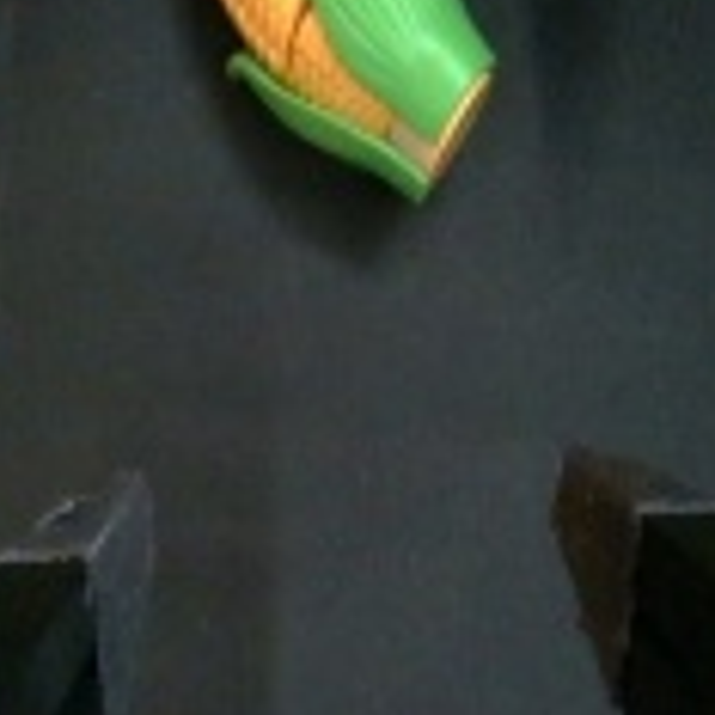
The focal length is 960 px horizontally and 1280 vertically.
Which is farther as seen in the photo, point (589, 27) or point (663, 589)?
point (589, 27)

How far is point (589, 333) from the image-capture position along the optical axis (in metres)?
0.268

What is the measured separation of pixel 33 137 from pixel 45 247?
23 millimetres

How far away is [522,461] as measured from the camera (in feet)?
0.849

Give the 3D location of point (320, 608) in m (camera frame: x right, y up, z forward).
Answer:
(-0.009, -0.048, 0.243)

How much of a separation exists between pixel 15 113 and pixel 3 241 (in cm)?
2.6

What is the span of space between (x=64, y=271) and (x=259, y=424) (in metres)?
0.059

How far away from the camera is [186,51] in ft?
0.855

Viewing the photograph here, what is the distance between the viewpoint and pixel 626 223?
27.6 centimetres

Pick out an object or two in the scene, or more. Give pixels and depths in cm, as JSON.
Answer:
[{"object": "corn", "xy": [351, 9], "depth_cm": 23.7}]

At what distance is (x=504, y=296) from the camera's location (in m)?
0.266

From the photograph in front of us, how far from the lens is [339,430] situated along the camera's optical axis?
252mm

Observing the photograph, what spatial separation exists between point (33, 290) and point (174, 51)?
0.202ft

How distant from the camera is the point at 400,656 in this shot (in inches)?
9.63

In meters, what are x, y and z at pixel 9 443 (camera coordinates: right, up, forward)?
(-0.088, -0.016, 0.237)

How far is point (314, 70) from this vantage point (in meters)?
0.244
